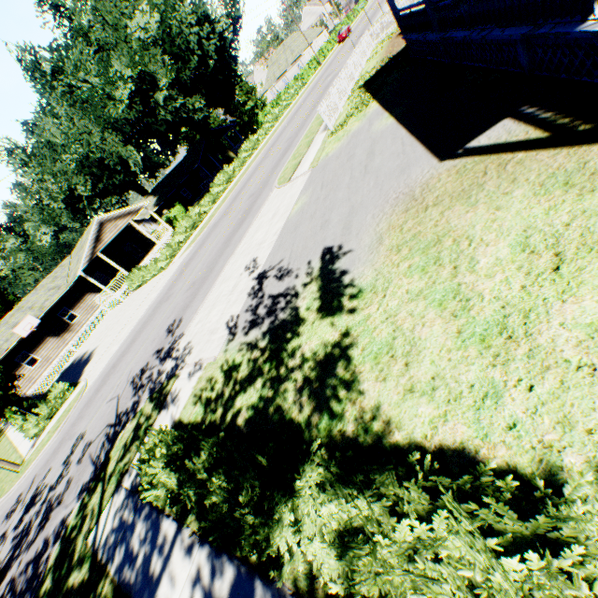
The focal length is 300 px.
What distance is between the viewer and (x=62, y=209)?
50.0 meters

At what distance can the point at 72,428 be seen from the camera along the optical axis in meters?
13.8

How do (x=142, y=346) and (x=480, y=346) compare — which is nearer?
(x=480, y=346)

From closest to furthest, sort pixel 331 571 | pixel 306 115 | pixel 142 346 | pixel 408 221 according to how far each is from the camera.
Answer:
pixel 331 571 → pixel 408 221 → pixel 142 346 → pixel 306 115

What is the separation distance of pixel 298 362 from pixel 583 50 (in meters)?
7.31

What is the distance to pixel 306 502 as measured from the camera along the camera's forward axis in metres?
3.42

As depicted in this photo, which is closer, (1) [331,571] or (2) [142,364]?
(1) [331,571]

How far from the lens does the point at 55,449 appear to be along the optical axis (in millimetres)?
13414

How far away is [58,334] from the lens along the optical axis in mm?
28984

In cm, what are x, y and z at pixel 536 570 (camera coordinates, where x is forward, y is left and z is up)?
(189, -150, -171)

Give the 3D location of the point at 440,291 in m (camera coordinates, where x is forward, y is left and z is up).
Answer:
(4.63, -2.19, 0.12)

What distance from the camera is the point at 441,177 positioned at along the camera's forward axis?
6516mm

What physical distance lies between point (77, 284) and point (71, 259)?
5400 mm

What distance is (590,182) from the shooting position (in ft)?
13.4

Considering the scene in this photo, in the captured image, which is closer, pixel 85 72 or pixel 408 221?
pixel 408 221

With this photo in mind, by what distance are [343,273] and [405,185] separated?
2.80 meters

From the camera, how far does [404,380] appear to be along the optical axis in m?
4.09

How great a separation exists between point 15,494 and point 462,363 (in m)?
19.0

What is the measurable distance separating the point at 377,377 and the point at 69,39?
4171 centimetres

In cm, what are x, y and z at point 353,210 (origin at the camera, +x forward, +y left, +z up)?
(838, -153, 248)

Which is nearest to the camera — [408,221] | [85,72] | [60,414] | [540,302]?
[540,302]

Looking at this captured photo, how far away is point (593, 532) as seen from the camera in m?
2.03

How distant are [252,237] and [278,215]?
1524mm
